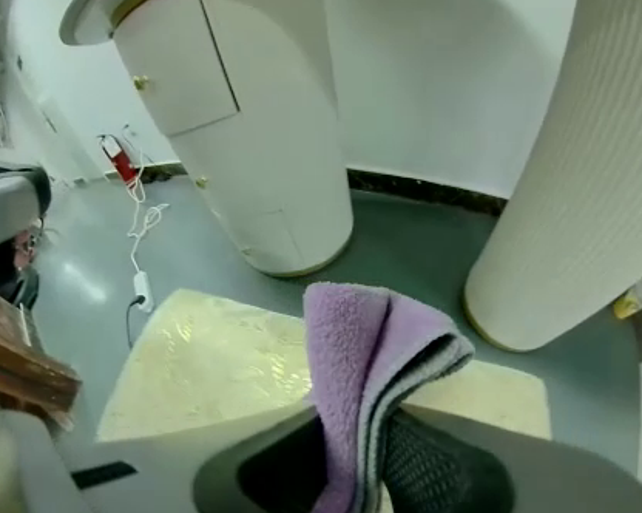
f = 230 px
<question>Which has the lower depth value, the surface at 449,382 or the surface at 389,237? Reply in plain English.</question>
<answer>The surface at 449,382 is nearer the lens.</answer>
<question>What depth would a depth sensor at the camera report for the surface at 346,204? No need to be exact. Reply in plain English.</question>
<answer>The surface at 346,204 sits about 67 cm away.</answer>
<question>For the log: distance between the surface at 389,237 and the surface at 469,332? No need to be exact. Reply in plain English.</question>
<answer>The distance is about 39 cm.</answer>
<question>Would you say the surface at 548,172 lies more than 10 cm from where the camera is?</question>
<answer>Yes</answer>
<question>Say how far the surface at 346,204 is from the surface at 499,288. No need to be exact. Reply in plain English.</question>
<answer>Somewhere around 46 cm.</answer>
